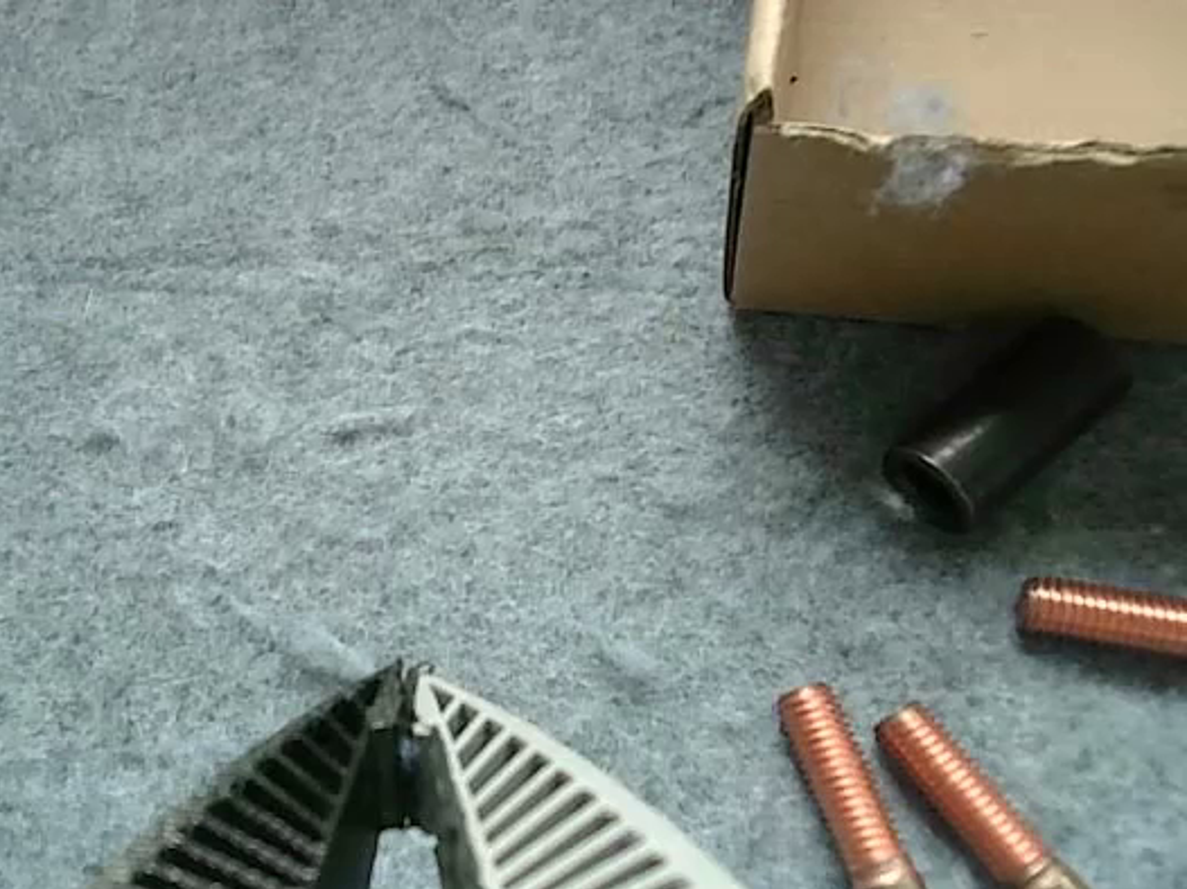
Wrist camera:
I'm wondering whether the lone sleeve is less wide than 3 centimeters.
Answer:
yes
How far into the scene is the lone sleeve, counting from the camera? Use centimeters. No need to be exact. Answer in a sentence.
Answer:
It's about 16 centimeters away.
